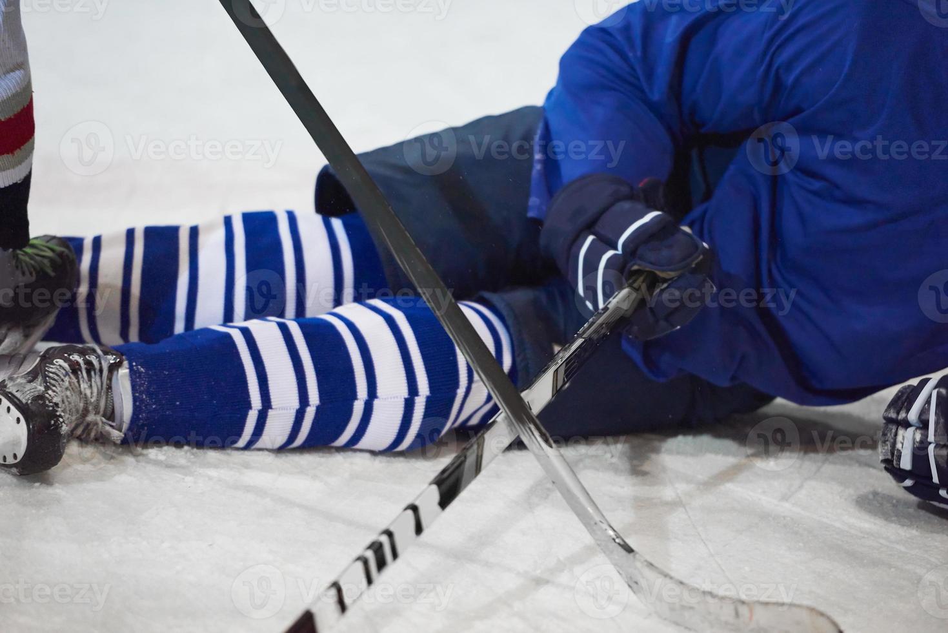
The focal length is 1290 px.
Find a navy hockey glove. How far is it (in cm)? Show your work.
Pixel: (626, 246)
Edges: (557, 194), (699, 307)
Size in the image = sqrt((699 - 557)^2 + (307 - 194)^2) = 181 px
Real size: about 20.0 cm
Distance = focal length * real size / size in the image = 1290 * 20.0 / 181 = 142.5 cm
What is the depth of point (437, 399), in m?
1.452
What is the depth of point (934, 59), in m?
1.348
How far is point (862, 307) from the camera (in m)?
1.427
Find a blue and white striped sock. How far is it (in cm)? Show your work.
Pixel: (313, 380)
Edges: (131, 394), (513, 365)
Size in the image = sqrt((513 - 131)^2 + (394 - 365)^2) = 383 px
Real size: about 42.0 cm
Distance = focal length * real size / size in the image = 1290 * 42.0 / 383 = 141.5 cm
